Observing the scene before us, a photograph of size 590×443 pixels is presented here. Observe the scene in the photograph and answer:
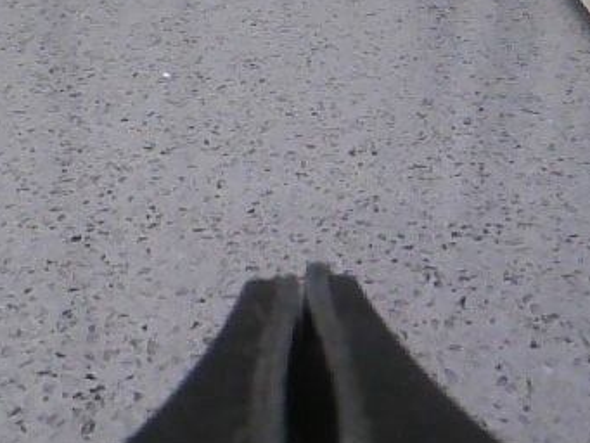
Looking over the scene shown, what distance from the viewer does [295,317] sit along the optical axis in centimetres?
10.9

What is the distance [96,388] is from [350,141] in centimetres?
11.9

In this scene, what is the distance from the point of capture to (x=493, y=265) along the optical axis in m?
0.219

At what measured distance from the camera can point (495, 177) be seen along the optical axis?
0.828 feet

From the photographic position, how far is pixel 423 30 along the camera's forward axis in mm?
341

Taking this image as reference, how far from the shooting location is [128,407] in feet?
0.600

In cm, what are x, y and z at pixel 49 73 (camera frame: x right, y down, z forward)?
(-9.0, -5.4, 30.9)

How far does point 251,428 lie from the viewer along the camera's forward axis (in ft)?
0.261

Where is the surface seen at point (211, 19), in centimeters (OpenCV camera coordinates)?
(-3.5, -8.5, 35.1)

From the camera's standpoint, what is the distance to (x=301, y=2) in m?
0.366

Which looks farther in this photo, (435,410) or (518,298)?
(518,298)

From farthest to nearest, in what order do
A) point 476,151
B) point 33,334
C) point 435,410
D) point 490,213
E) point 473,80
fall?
1. point 473,80
2. point 476,151
3. point 490,213
4. point 33,334
5. point 435,410

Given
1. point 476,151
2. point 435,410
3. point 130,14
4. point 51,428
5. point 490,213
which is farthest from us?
point 130,14

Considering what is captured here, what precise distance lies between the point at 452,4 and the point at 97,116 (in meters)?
0.168

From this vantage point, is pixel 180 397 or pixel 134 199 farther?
pixel 134 199

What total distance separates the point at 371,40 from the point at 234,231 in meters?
0.134

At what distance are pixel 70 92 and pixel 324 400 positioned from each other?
0.229m

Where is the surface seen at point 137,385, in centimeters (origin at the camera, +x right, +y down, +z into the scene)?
(-3.4, 3.5, 18.7)

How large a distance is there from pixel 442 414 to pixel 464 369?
112 millimetres

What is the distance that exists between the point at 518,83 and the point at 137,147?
13.6 centimetres

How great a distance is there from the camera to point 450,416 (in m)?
0.082

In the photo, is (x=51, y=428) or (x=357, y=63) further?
(x=357, y=63)

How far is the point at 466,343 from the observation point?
0.645 ft
